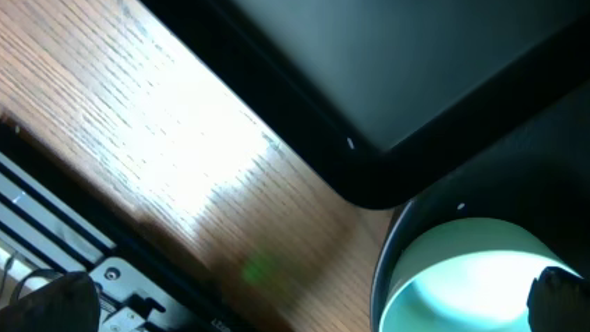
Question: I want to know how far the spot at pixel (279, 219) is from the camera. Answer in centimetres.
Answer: The estimated depth of the spot at pixel (279, 219) from the camera is 29.1 cm.

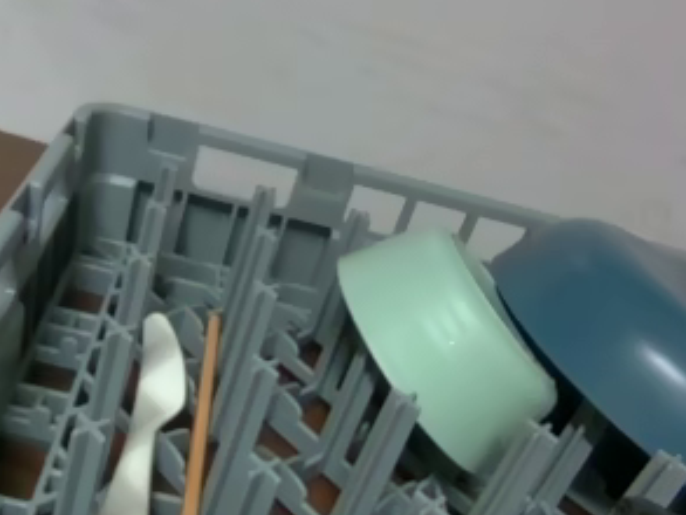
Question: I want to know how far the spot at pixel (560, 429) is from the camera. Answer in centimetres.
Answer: The estimated depth of the spot at pixel (560, 429) from the camera is 37.2 cm.

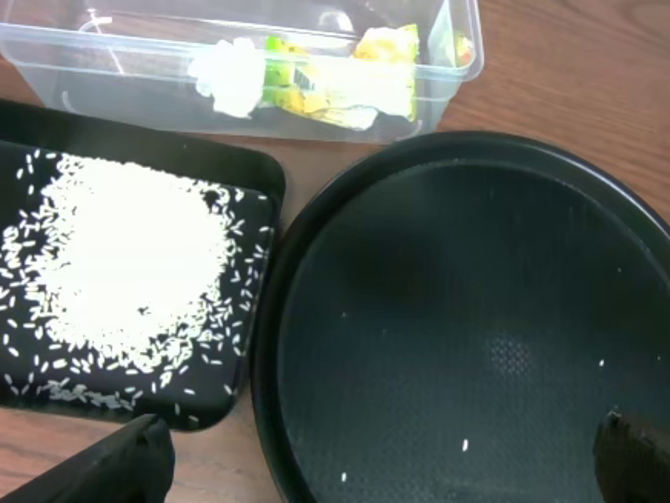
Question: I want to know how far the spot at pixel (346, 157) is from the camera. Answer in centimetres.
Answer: The estimated depth of the spot at pixel (346, 157) from the camera is 41.1 cm.

